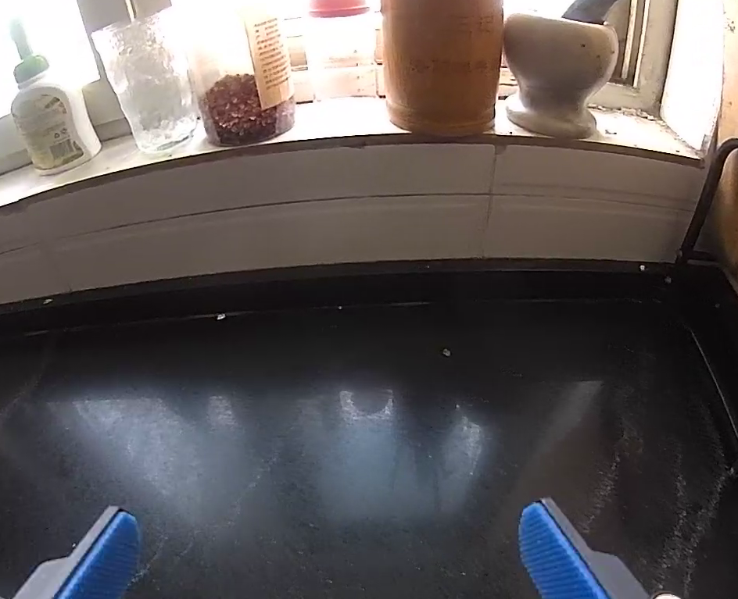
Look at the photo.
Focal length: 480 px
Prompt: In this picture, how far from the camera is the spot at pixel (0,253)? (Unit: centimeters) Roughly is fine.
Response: 41 centimeters

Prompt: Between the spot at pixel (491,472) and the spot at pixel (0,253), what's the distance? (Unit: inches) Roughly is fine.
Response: 21 inches

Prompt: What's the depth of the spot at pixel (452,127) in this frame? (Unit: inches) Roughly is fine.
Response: 14 inches

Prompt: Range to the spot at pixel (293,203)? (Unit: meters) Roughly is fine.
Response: 0.40 meters

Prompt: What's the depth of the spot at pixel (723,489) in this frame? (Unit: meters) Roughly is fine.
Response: 0.30 meters

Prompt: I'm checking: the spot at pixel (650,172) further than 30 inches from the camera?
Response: no

